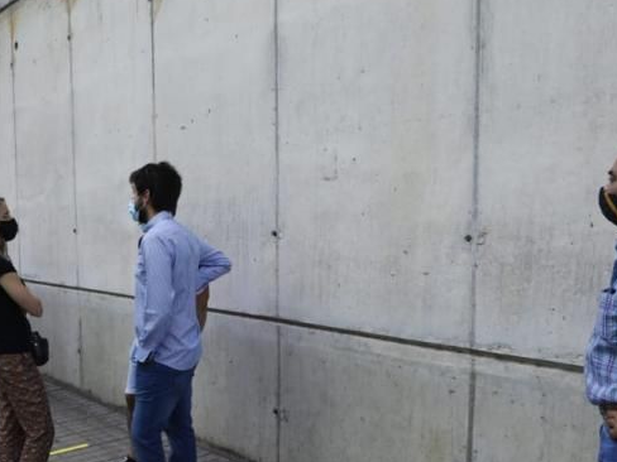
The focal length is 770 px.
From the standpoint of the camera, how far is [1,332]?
12.6ft

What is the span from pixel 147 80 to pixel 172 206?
83.1 inches

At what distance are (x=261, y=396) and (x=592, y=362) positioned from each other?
2.63m

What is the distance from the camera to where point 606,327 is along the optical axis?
261 cm

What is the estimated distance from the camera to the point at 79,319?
6.85 metres

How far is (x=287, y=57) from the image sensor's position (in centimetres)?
464

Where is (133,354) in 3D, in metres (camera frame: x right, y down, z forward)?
(-0.91, 0.64, 3.84)

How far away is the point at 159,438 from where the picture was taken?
384 centimetres

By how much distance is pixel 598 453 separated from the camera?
3035 mm

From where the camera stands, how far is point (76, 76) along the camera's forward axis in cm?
667

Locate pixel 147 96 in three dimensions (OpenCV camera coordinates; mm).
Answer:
(-1243, -1023, 5800)

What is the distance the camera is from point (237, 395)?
16.7ft

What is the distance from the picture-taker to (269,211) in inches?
189

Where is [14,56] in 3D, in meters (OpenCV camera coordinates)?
(-3.08, -1.84, 7.73)
